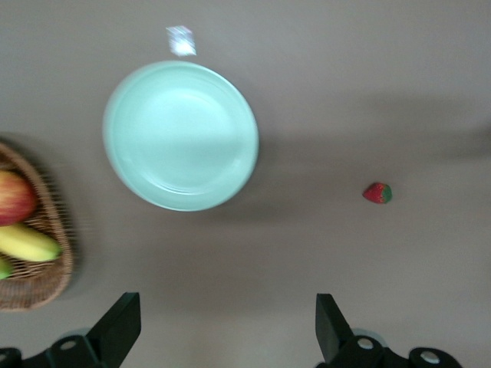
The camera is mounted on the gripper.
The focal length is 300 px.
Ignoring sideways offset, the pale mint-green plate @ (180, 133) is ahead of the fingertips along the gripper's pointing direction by 10 inches.
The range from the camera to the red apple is 15 inches.
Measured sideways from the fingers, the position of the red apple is 12 inches to the left.
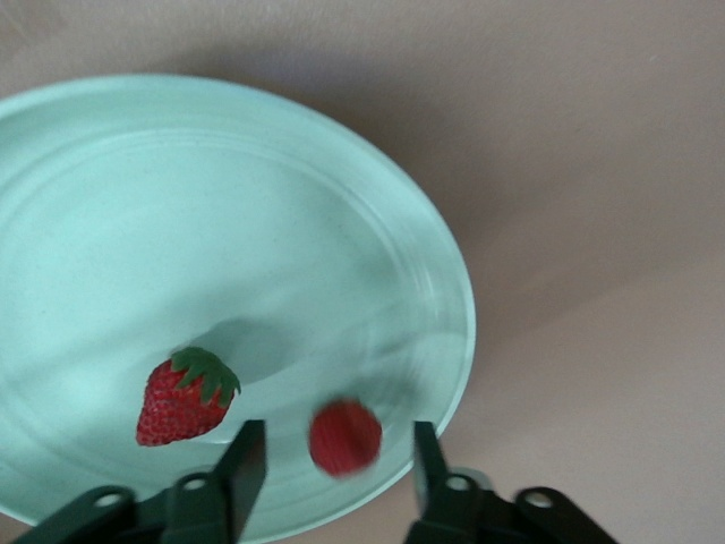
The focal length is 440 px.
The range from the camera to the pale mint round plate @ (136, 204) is 6 inches.
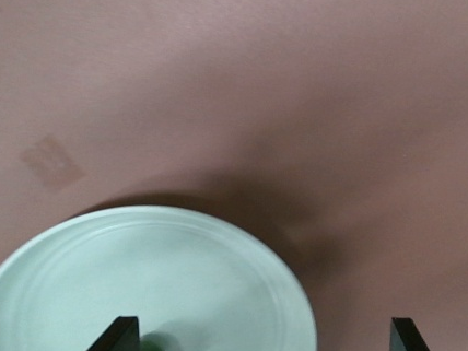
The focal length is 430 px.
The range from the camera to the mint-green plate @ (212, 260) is 10 inches.
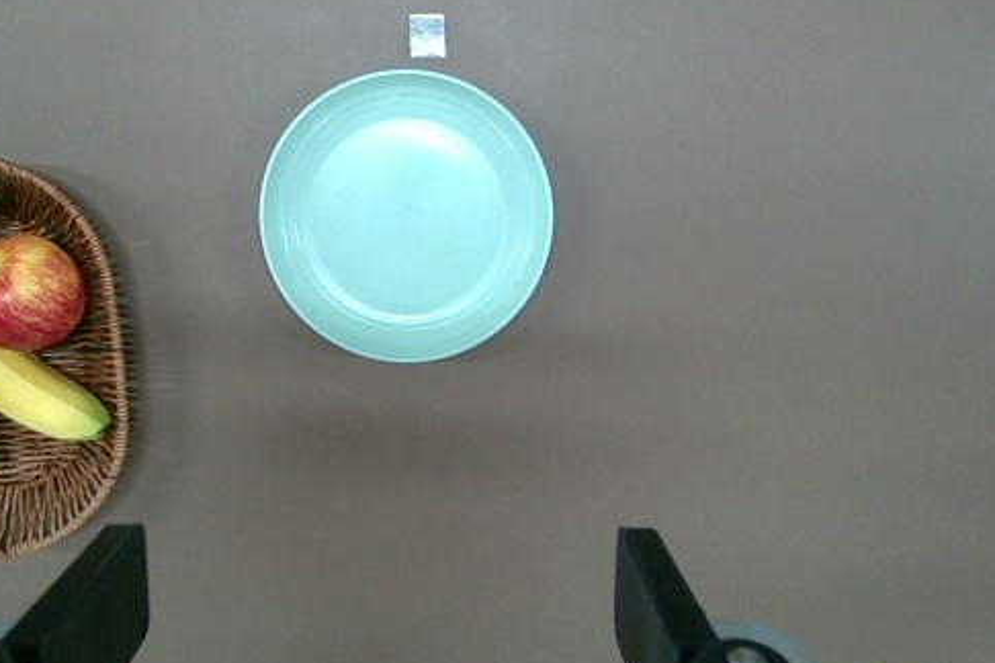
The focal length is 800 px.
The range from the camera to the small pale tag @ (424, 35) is 21 inches.
